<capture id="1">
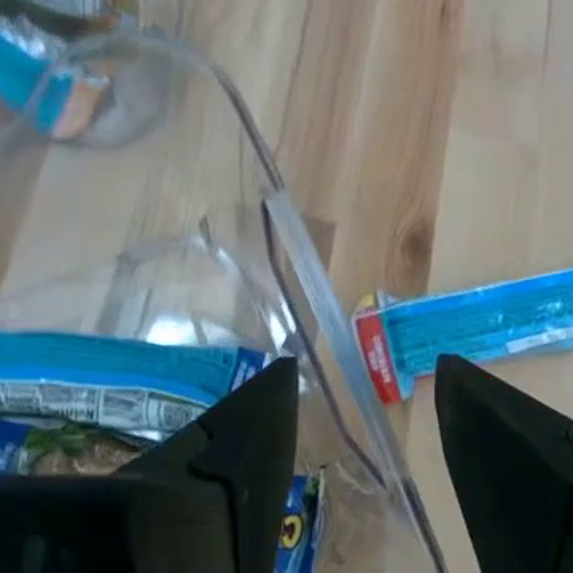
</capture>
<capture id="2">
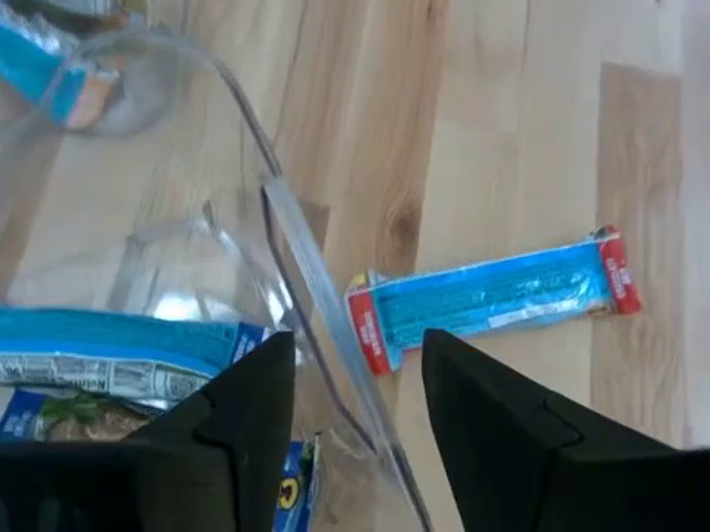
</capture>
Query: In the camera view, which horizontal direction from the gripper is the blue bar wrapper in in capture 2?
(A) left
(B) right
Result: (B) right
